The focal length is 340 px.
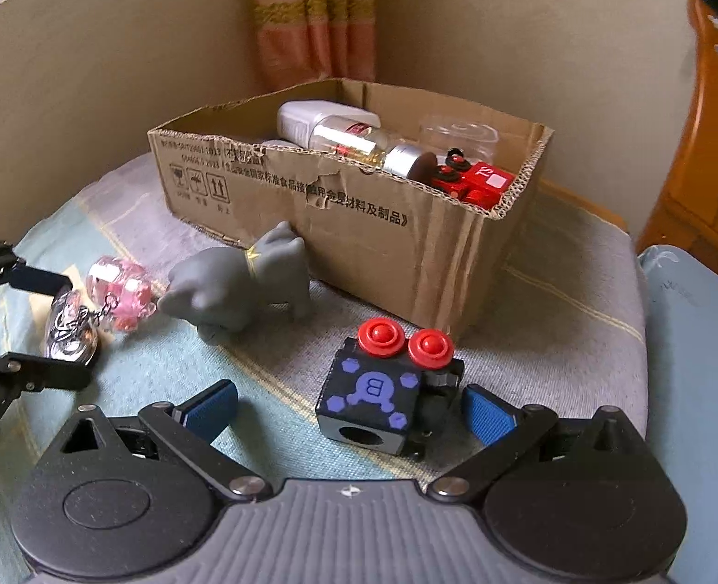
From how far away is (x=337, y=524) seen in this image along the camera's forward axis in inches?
1.83

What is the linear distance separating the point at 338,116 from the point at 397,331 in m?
0.194

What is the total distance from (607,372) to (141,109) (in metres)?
0.749

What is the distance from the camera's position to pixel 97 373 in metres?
0.150

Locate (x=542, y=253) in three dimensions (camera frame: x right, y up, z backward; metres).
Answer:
(0.141, 0.030, -0.239)

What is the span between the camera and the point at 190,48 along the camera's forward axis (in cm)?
49.5

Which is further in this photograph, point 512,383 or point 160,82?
point 160,82

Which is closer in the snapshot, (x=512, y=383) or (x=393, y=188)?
(x=393, y=188)

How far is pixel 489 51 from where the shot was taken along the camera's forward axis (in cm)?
63.8

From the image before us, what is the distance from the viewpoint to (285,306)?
0.629 feet

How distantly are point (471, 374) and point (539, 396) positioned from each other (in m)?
0.039

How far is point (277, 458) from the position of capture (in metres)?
0.130

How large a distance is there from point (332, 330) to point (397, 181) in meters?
0.085

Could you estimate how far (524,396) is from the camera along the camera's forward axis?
153mm

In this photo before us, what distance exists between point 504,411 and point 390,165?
16.7cm

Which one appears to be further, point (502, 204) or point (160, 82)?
point (160, 82)

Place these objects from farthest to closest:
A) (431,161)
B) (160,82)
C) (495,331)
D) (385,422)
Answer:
1. (160,82)
2. (431,161)
3. (495,331)
4. (385,422)

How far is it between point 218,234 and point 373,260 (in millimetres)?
129

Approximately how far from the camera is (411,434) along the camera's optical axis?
127 mm

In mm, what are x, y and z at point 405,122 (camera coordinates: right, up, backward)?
(53, 191, -355)

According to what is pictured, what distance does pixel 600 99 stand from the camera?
54.9cm

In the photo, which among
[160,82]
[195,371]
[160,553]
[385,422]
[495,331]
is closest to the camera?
[160,553]

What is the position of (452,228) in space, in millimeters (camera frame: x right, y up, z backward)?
(36, 25, -130)
